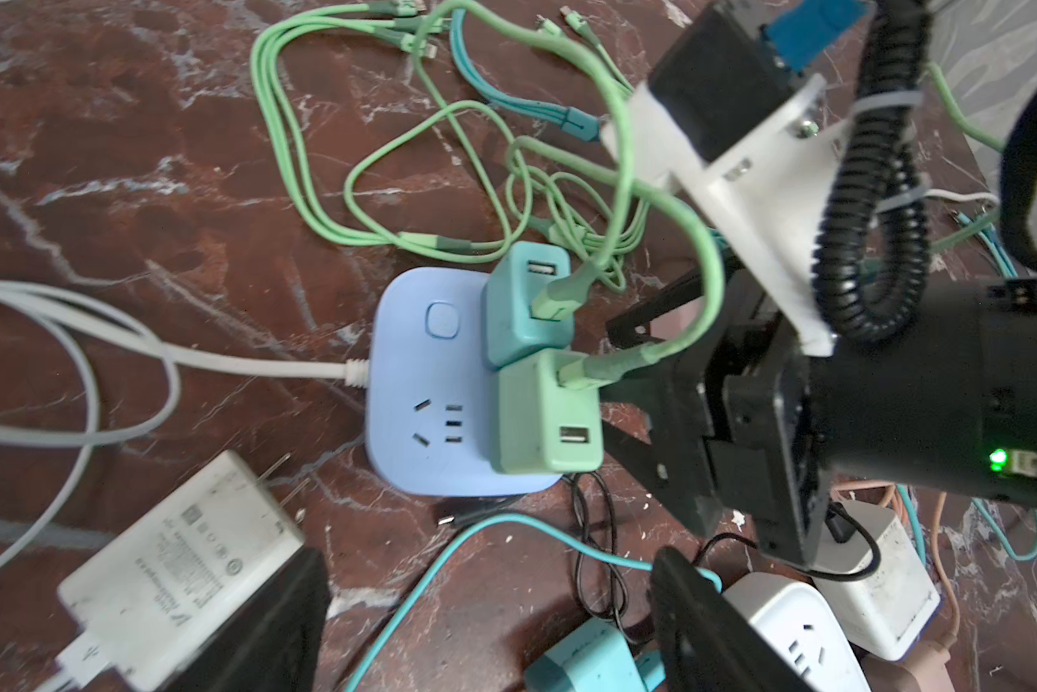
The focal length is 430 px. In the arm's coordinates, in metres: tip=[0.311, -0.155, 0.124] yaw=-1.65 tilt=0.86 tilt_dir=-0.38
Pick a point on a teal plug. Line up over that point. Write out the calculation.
Teal plug: at (532, 264)
Spot straight below the gripper: (404, 533)
Gap right in the picture ≈ 0.032 m
Gap up in the picture ≈ 0.097 m
Picture right, in the arm's axes = (cos(yaw), sin(yaw)) = (cos(-1.65), sin(-1.65)) = (-0.079, -0.997)
Picture up, in the arm's axes = (-sin(yaw), cos(yaw)) = (0.997, -0.079)
Move = gap right × picture right + gap up × picture up = 0.032 × (-0.079, -0.997) + 0.097 × (0.997, -0.079) = (0.094, -0.040) m
Target = tip + move = (0.311, -0.155) + (0.094, -0.040) = (0.405, -0.195) m
Distance to move = √(0.094² + (-0.040)²) = 0.102 m
Lined up before the move (within 0.02 m)? 0.102 ≥ 0.02, so no
